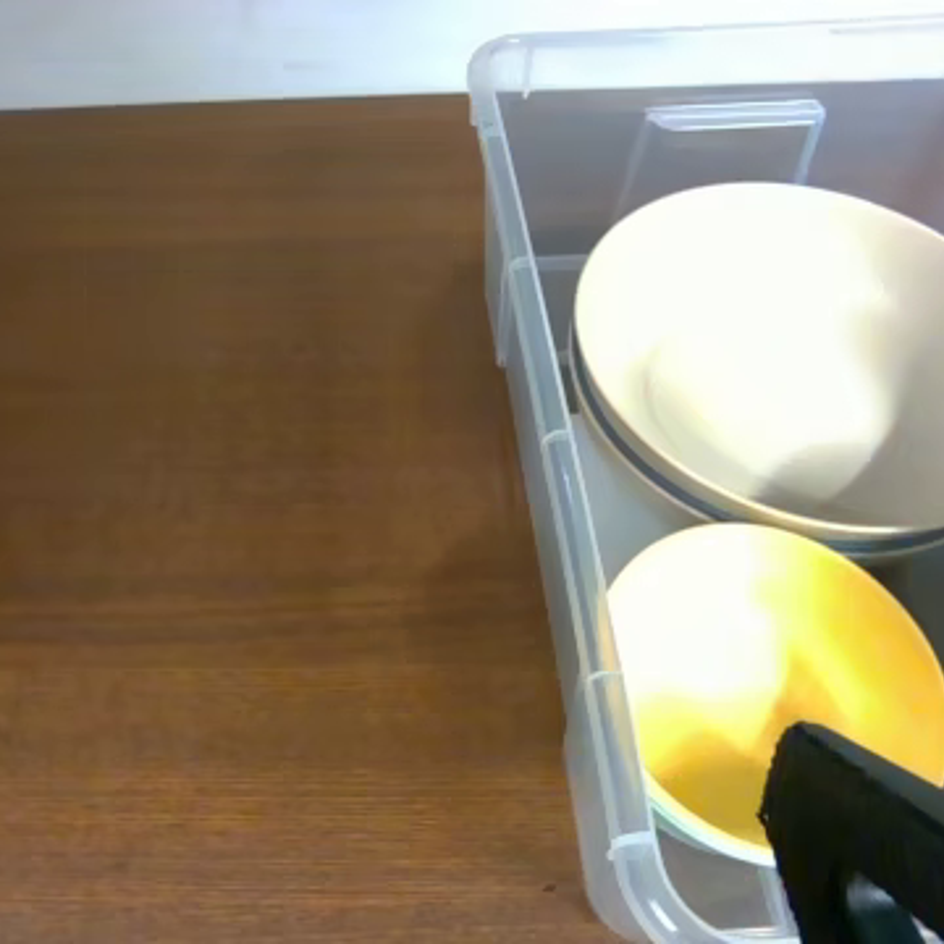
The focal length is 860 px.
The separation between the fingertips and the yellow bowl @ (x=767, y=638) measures 30.0 cm.
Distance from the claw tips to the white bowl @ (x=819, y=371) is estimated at 41.3 cm.
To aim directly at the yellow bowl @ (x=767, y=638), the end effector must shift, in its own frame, down.
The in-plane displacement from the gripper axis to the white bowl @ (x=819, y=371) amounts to 22.7 cm to the right and 6.9 cm down.
